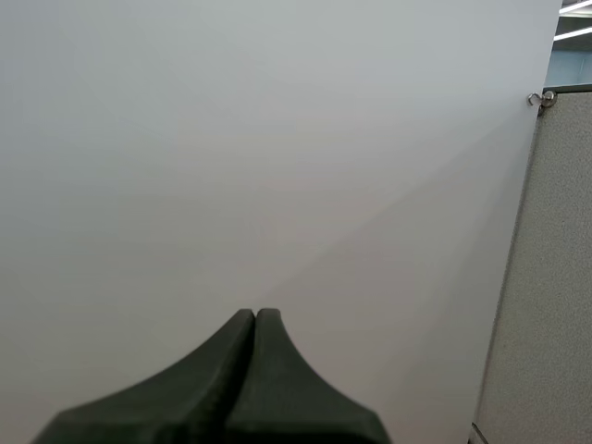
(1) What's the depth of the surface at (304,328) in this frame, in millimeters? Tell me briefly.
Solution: The distance from the camera to the surface at (304,328) is 561 mm.
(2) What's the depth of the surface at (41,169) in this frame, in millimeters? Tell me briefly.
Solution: The distance from the camera to the surface at (41,169) is 437 mm.
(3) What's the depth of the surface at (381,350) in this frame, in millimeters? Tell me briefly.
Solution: The distance from the camera to the surface at (381,350) is 590 mm.
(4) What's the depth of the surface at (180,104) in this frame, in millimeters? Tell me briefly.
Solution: The distance from the camera to the surface at (180,104) is 429 mm.
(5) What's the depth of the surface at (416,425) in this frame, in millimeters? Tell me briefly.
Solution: The distance from the camera to the surface at (416,425) is 658 mm.
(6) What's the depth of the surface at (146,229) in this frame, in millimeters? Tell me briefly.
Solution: The distance from the camera to the surface at (146,229) is 478 mm.
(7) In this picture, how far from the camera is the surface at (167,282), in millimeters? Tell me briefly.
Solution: The range from the camera to the surface at (167,282) is 509 mm.
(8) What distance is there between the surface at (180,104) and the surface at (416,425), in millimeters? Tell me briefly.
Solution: The estimated distance from the surface at (416,425) to the surface at (180,104) is 670 mm.
